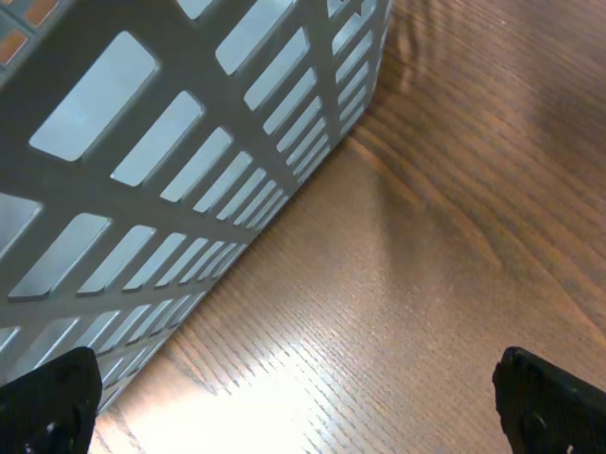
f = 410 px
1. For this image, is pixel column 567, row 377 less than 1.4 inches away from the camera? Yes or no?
No.
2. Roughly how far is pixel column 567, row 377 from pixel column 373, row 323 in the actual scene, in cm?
About 19 centimetres, straight-line.
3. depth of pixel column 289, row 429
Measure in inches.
Maybe 10 inches.
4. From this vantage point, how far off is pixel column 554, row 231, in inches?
Depth: 10 inches.
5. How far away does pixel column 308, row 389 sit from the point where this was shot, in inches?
That's 10 inches.
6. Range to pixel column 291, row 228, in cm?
Close to 28 centimetres.
